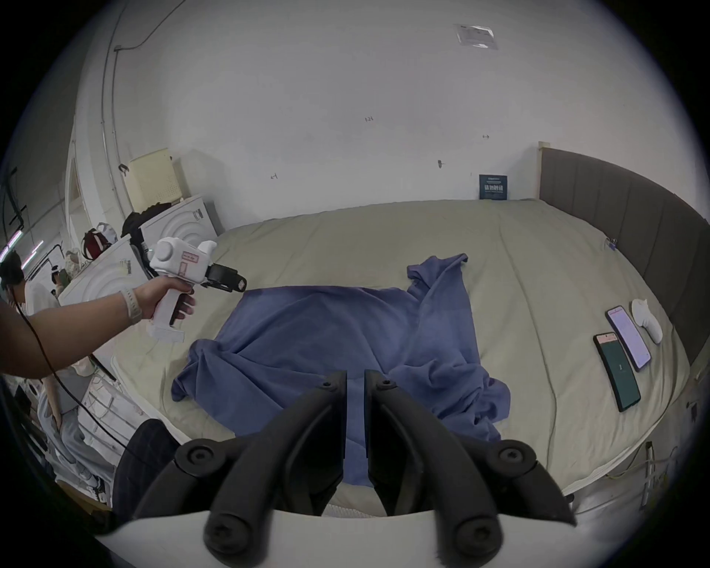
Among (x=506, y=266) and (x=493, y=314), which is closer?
(x=493, y=314)

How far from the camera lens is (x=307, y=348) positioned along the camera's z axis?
1.091 feet

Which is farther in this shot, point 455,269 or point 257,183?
point 257,183

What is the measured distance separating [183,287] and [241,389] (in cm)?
21.3

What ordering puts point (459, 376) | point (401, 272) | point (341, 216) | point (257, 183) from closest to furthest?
point (459, 376) → point (401, 272) → point (341, 216) → point (257, 183)

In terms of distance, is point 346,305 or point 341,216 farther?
point 341,216

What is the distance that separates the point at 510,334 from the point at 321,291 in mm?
382

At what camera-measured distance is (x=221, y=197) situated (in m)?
1.29

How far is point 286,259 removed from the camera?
660 mm

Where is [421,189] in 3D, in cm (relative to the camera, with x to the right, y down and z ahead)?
(36.2, -51.6, 104.1)

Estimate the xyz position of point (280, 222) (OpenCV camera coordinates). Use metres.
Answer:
(-0.412, -0.338, 1.079)

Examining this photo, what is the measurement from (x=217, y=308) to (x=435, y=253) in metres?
0.61

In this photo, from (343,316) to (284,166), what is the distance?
1.13 m

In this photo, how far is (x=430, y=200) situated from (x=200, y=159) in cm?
166.2

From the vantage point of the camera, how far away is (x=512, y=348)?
26.5 cm

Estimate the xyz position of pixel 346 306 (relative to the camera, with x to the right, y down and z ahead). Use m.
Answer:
(-0.017, 0.043, 0.410)

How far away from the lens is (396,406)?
72 mm

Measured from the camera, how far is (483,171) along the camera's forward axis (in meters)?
0.89

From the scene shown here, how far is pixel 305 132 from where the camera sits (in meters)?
0.96

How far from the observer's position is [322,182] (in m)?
1.12

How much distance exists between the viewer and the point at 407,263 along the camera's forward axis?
1.666 feet

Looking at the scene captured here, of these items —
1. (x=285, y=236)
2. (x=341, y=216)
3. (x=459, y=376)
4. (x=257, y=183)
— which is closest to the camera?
(x=459, y=376)

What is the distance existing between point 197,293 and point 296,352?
54.6 centimetres
